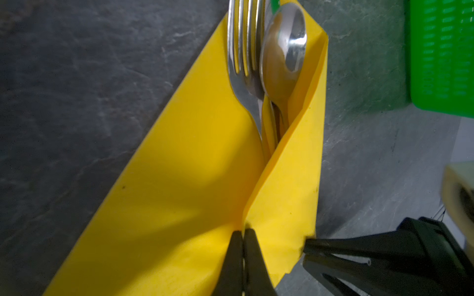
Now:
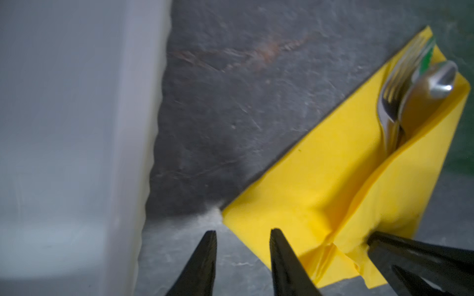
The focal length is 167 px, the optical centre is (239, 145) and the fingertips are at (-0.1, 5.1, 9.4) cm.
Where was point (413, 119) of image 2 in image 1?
[279, 89]
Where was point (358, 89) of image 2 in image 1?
[192, 66]
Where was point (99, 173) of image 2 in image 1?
out of view
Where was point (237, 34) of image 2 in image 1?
out of view
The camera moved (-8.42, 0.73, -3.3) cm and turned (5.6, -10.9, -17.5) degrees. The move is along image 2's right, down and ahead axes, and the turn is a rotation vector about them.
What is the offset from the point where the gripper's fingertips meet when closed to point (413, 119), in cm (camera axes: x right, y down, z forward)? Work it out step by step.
Same point in image 1: (279, 89)
Lens distortion: small
Without the rotation = (279, 89) rotated by (-5.6, 10.9, 17.5) degrees = (326, 123)
Parallax in x = 326 - 413 = -87 px
Pixels from centre = 326 - 239 = 87 px
Depth = (focal length × move right - pixels from centre × move ahead) / parallax = (167 × (-8.42) - 87 × (-3.3)) / (-87) = (-1406.14 - (-287.1)) / (-87) = -1119.04 / (-87) = 12.9 cm
Right of the camera = (x - centre x) × depth / focal length = (413 - 239) × 12.9 / 167 = 13.4 cm
Down from the camera = (y - centre y) × depth / focal length = (119 - 145) × 12.9 / 167 = -2.0 cm
Offset = (right, down, depth) - fingertips = (13.4, -2.0, 12.9) - (-0.1, 5.1, 9.4) = (13.5, -7.1, 3.5) cm
Would the fingertips close on that exact spot? no
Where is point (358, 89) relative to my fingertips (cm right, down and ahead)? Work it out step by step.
Same point in image 1: (192, 66)
Lens distortion: small
Without the rotation = (192, 66) rotated by (-5.6, 10.9, 17.5) degrees = (247, 81)
Parallax in x = 247 - 358 = -111 px
Pixels from centre = 247 - 239 = 8 px
Depth = (focal length × move right - pixels from centre × move ahead) / parallax = (167 × (-8.42) - 8 × (-3.3)) / (-111) = (-1406.14 - (-26.4)) / (-111) = -1379.74 / (-111) = 12.4 cm
Right of the camera ≈ 8.8 cm
Down from the camera ≈ -3.9 cm
Offset = (right, down, depth) - fingertips = (8.8, -3.9, 12.4) - (-0.1, 5.1, 9.4) = (8.9, -9.0, 3.0) cm
Would the fingertips close on that exact spot? no
